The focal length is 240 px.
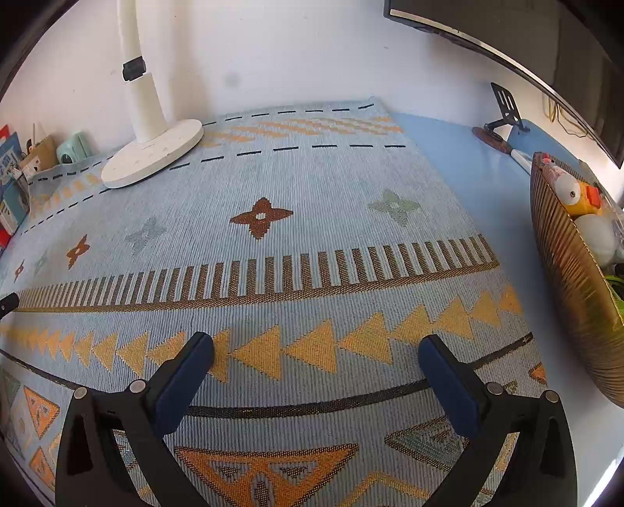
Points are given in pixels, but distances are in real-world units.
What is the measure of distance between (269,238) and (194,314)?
2.63 inches

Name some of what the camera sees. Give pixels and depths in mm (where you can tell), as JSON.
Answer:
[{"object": "blue worktop", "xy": [460, 164], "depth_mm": 229}, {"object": "patterned woven mat", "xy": [273, 242], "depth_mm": 149}, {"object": "ribbed gold basket", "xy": [566, 273]}]

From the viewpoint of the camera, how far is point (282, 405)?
9.4cm

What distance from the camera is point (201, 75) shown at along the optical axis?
235mm

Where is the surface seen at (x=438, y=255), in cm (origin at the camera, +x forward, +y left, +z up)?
(14.4, -8.0, 0.8)

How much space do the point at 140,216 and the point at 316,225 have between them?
158 millimetres

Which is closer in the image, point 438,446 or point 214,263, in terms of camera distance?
point 438,446

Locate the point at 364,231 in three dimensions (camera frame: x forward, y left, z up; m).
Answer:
(0.155, -0.032, 0.023)

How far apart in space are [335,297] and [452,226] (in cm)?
11.0

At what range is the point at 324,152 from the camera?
21.8 centimetres

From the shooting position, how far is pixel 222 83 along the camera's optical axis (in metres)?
0.255

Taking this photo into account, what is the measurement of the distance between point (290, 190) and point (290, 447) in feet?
0.556

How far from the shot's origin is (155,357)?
0.336 feet

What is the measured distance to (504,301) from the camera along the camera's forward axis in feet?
0.401

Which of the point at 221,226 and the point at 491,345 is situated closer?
the point at 491,345

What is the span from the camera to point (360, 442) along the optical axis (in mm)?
84

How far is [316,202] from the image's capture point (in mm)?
172
